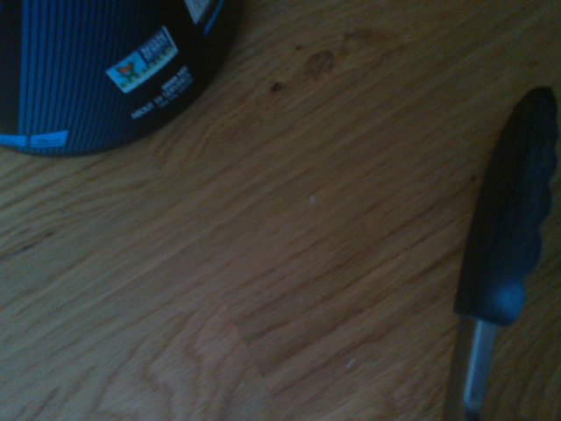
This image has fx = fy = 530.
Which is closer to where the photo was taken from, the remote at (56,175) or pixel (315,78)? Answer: no remote in this image
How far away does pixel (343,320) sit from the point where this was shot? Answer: 19.1 centimetres
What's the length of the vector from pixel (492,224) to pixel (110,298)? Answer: 13.7 centimetres
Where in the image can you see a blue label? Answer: (97,66)
